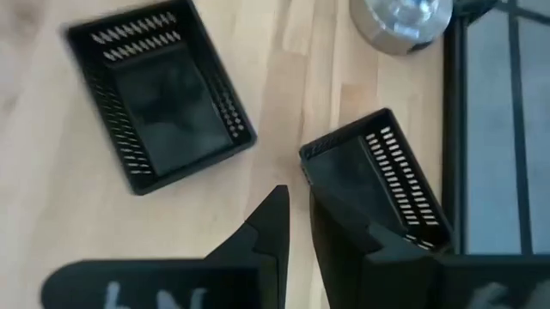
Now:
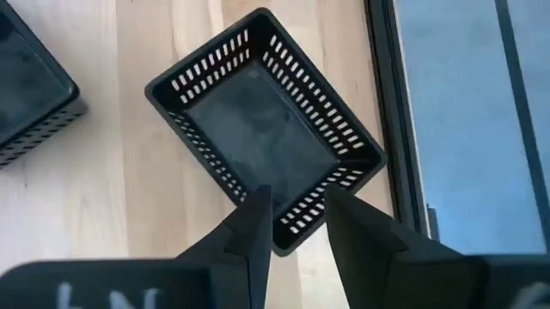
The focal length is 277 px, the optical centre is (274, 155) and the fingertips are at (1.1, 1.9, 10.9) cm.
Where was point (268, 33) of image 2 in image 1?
[383, 123]
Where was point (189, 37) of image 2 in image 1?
[314, 109]
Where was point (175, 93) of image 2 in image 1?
[310, 153]
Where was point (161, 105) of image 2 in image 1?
[303, 161]
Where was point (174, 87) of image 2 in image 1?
[312, 149]
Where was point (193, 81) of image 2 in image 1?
[324, 147]
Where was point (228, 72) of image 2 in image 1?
[340, 142]
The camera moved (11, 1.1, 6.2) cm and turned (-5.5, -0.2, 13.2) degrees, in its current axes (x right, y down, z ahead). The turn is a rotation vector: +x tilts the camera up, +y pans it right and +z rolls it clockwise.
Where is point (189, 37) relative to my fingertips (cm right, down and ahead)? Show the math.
Same point in image 1: (314, 109)
Lens distortion: small
Without the rotation = (314, 109) rotated by (5.5, 0.2, -13.2) degrees = (301, 73)
Disparity in x = 301 − 189 = 112 px
Pixels from centre = 301 − 274 = 27 px
Depth = (focal length × move right − pixels from centre × move ahead) ÷ disparity = (277 × 11 − 27 × 6.2) ÷ 112 = (3047 − 167.4) ÷ 112 = 2879.6 ÷ 112 = 25.7 cm
Right of the camera ≈ -7.9 cm
Down from the camera ≈ -11.1 cm
Offset = (right, down, depth) − fingertips = (-7.9, -11.1, 25.7) − (1.1, 1.9, 10.9) = (-9.0, -13.0, 14.8) cm
Would closing now pinch that exact spot? no
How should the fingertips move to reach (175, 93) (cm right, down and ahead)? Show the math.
Same point in image 1: (310, 153)
Lens distortion: small
Without the rotation = (310, 153) rotated by (5.5, 0.2, -13.2) degrees = (307, 118)
Disparity in x = 307 − 175 = 132 px
Pixels from centre = 307 − 274 = 33 px
Depth = (focal length × move right − pixels from centre × move ahead) ÷ disparity = (277 × 11 − 33 × 6.2) ÷ 132 = (3047 − 204.6) ÷ 132 = 2842.4 ÷ 132 = 21.5 cm
Right of the camera = (x − centre x) × depth ÷ focal length = (175 − 274) × 21.5 ÷ 277 = -7.7 cm
Down from the camera = (y − centre y) × depth ÷ focal length = (93 − 155) × 21.5 ÷ 277 = -4.8 cm
Offset = (right, down, depth) − fingertips = (-7.7, -4.8, 21.5) − (1.1, 1.9, 10.9) = (-8.8, -6.7, 10.6) cm
Would closing now pinch that exact spot? no
